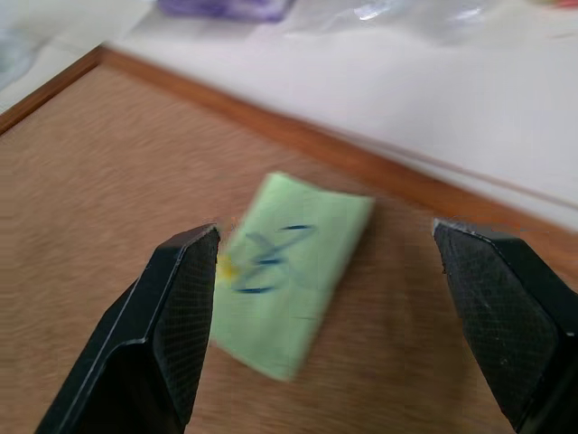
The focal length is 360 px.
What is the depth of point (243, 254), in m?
0.149
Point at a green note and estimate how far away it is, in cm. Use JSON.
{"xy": [292, 246], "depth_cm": 14.6}
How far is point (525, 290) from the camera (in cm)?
6.3
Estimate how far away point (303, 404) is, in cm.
11.1
